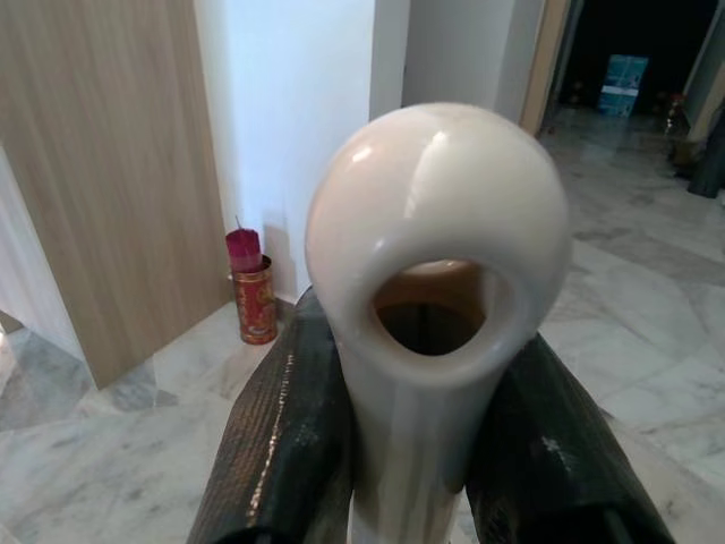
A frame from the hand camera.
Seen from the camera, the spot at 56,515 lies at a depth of 83.5 cm.
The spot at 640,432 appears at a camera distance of 105.3 cm.
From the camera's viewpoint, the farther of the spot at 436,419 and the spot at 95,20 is the spot at 95,20.
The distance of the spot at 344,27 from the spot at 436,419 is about 95.8 cm.
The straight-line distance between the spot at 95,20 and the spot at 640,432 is 142.4 cm.
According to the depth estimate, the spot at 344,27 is 88.5 cm from the camera.
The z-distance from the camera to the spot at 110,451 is 93.7 cm.
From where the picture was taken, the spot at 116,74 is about 90.3 cm away.
